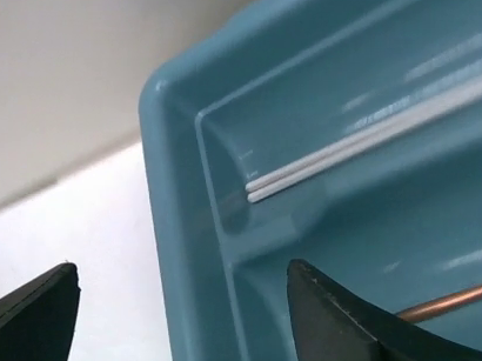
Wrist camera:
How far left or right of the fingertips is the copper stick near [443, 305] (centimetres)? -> Looks like 14.0 cm right.
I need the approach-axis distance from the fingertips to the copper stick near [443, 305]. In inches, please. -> Looks like 1.6 in.
